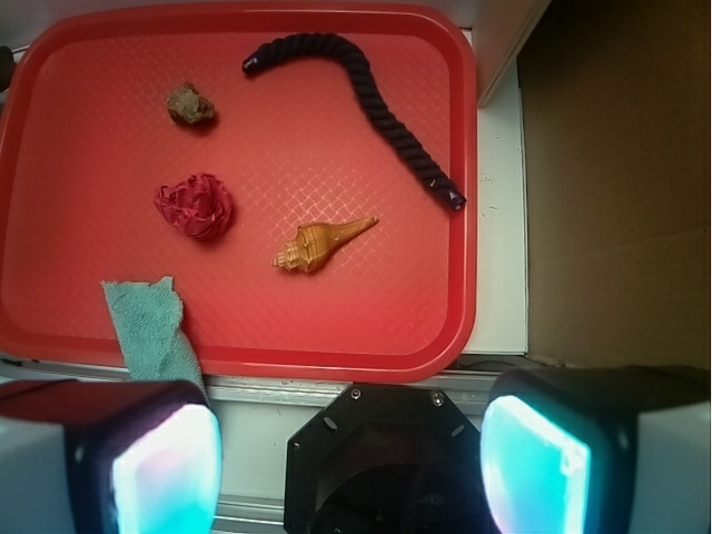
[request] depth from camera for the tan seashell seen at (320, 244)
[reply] 262 mm
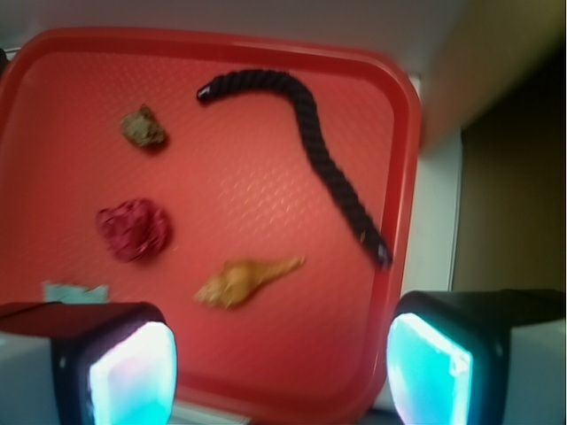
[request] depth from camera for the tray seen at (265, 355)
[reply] 227 mm
